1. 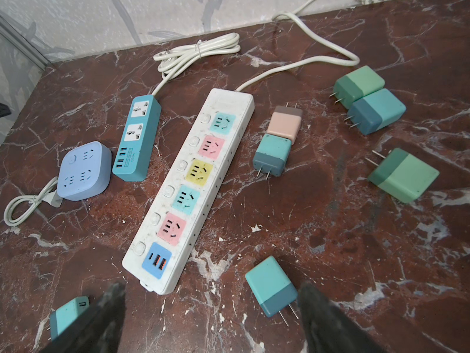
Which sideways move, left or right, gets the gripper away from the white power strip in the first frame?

right

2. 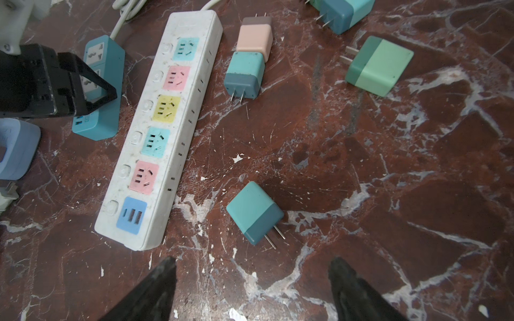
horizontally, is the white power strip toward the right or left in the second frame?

left

